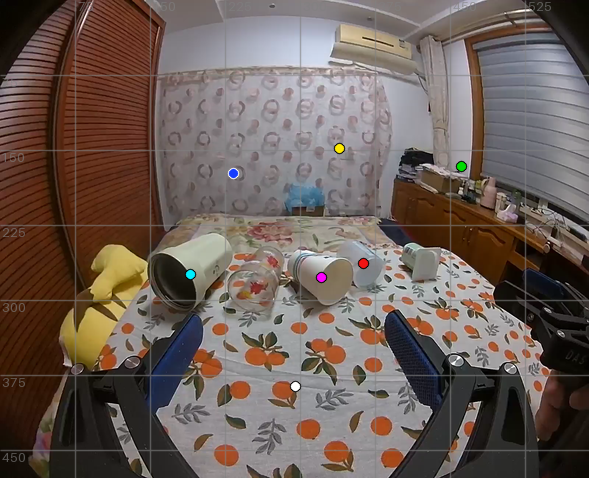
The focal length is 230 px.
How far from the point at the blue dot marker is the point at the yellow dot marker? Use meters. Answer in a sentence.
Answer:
I get 1.07 metres.
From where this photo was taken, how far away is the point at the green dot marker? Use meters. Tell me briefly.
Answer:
Estimated at 1.62 metres.
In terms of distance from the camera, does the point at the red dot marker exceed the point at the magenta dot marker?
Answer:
yes
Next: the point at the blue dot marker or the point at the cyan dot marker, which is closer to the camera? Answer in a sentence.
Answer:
The nearer one is the point at the cyan dot marker.
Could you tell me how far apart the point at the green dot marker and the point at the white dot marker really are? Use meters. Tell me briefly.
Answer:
Just about 2.35 metres.
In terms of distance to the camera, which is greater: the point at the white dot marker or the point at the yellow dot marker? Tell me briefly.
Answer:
The point at the yellow dot marker, I'd say.
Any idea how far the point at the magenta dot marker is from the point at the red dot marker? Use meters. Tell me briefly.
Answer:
About 0.09 metres.
